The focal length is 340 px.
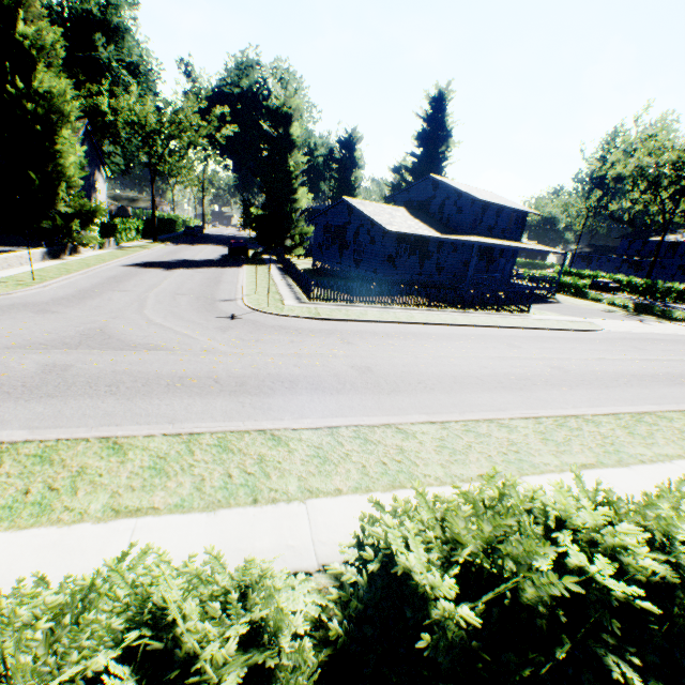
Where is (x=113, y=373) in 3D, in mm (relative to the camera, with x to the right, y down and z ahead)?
(-5713, 763, 8562)

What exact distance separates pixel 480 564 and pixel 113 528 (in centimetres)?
441

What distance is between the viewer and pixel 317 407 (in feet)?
26.7

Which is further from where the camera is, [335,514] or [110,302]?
[110,302]

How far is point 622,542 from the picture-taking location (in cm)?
384

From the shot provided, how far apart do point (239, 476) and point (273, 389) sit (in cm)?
339

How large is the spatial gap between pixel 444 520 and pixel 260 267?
2933 cm

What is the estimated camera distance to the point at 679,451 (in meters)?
7.89

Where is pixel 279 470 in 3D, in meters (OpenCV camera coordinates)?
(-1.05, 2.15, 5.75)

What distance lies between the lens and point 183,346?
10766 mm

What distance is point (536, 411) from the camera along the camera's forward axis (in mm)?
9289

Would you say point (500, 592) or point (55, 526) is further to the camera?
point (55, 526)

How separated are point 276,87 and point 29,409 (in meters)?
67.0

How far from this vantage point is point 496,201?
31.9 meters

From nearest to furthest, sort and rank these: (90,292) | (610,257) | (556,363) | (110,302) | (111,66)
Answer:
(556,363)
(110,302)
(90,292)
(111,66)
(610,257)

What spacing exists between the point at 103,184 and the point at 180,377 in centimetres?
4174

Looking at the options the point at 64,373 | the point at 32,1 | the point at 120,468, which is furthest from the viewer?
the point at 32,1

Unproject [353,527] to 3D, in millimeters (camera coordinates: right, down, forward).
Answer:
(158, 2601, 4824)

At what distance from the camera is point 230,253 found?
3472 cm

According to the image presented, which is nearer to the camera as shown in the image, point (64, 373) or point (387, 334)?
point (64, 373)

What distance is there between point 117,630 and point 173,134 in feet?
138

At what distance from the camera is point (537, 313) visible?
80.8ft

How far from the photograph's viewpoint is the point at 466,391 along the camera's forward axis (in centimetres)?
1002
